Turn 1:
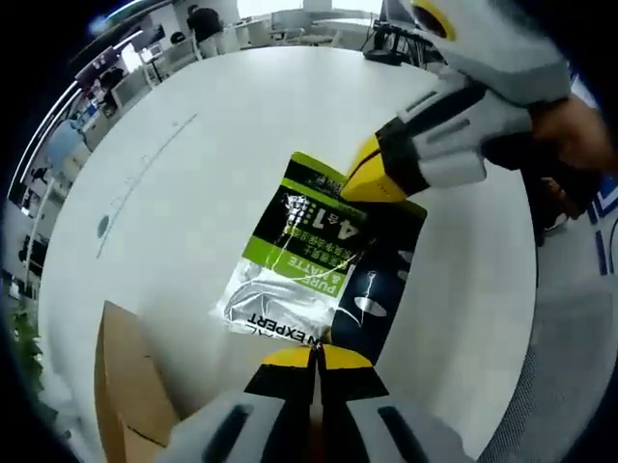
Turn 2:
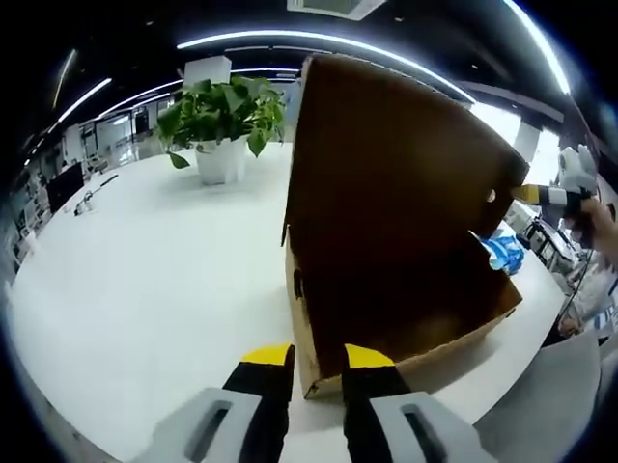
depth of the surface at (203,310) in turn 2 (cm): 21
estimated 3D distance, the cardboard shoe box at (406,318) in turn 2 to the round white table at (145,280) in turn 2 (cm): 38
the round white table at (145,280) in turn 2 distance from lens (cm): 22
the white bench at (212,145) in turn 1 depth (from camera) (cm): 20
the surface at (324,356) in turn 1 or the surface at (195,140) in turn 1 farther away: surface at (195,140) in turn 1
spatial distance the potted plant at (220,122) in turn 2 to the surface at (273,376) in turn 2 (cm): 46
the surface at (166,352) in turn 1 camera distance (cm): 13
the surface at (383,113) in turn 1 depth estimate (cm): 22
